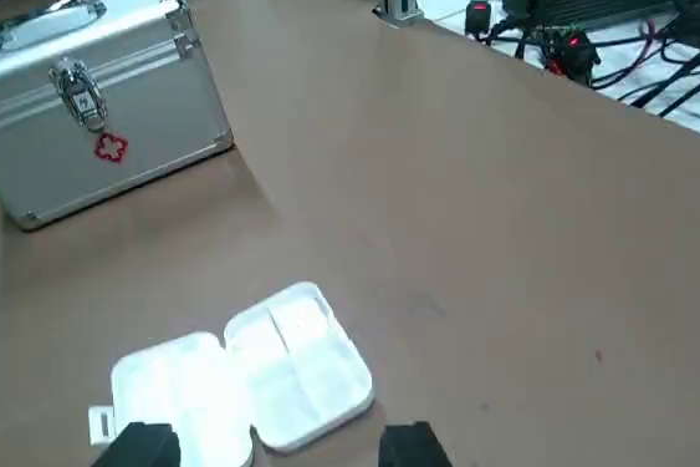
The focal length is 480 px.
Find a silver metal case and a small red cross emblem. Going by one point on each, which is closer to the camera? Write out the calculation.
Silver metal case: pixel (26, 94), depth ≈ 42.8 cm
Small red cross emblem: pixel (110, 147), depth ≈ 48.6 cm
Depths: 42.8 < 48.6
Answer: silver metal case
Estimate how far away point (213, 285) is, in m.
0.40
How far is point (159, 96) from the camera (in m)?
0.47
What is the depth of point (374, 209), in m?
0.43
